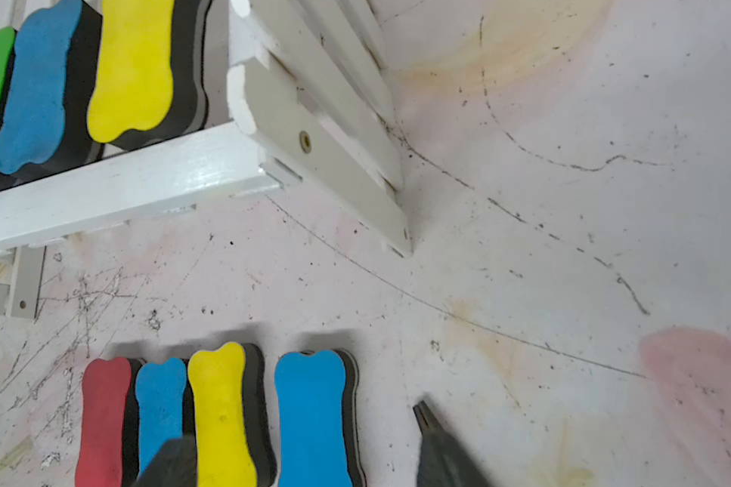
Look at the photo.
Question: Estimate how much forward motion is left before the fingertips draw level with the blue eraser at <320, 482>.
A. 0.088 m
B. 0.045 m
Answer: A

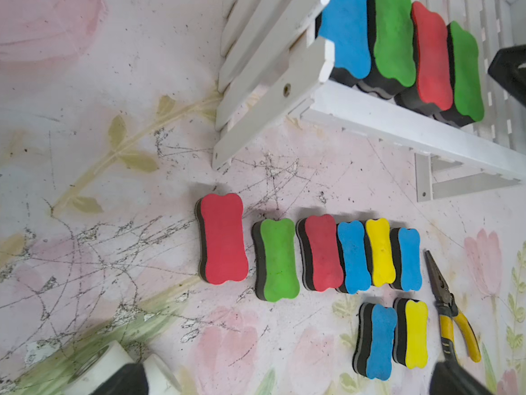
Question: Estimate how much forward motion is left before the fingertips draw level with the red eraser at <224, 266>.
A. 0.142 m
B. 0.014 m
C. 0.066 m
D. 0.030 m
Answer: A

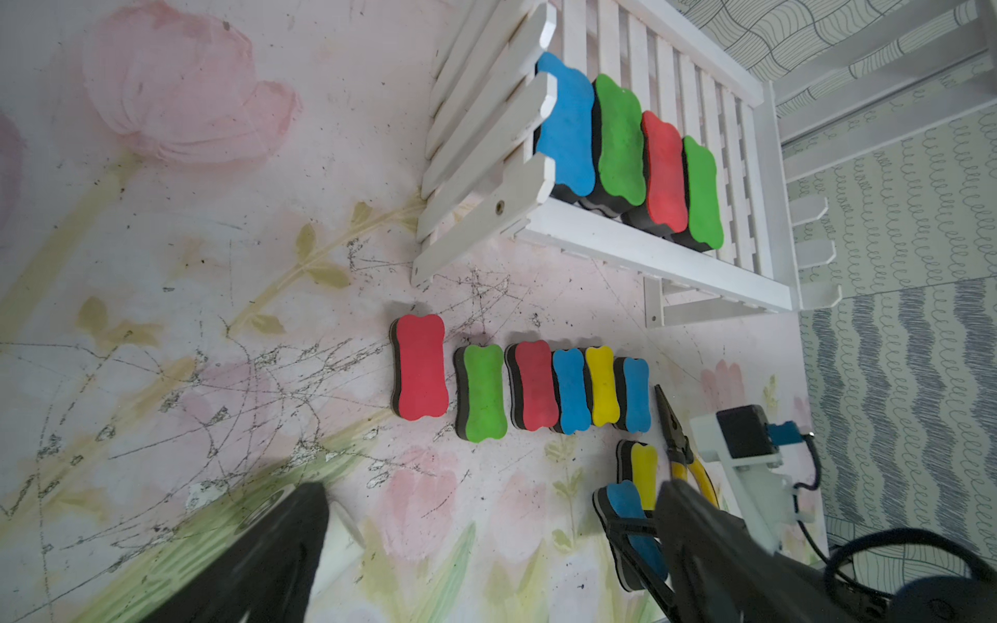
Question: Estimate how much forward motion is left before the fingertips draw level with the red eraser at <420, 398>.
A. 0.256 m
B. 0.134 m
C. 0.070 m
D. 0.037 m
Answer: B

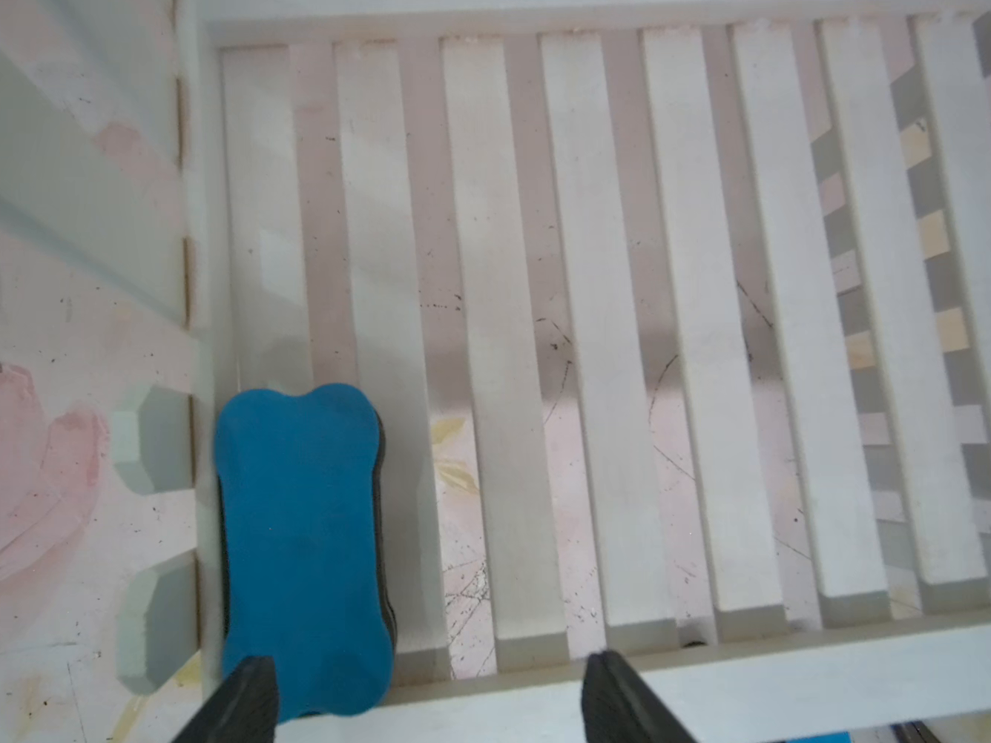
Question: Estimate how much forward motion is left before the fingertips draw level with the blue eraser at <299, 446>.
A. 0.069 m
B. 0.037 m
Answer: B

